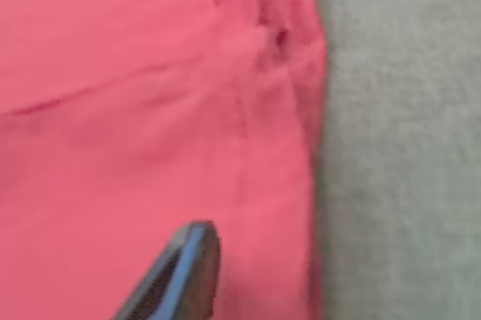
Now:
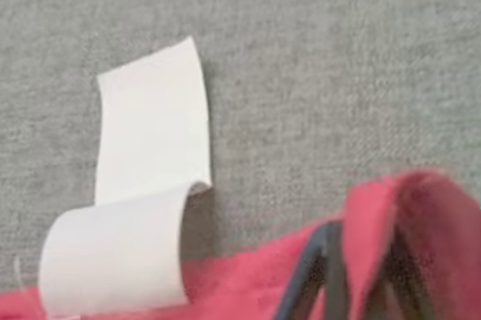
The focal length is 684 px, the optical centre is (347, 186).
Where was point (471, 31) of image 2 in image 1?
out of view
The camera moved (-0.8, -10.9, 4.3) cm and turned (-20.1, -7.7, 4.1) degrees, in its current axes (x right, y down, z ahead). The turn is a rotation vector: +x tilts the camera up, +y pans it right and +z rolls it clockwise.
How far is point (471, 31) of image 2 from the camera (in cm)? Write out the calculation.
Same point in image 1: out of view, so can't triangulate
Estimated depth ~ 12.4 cm
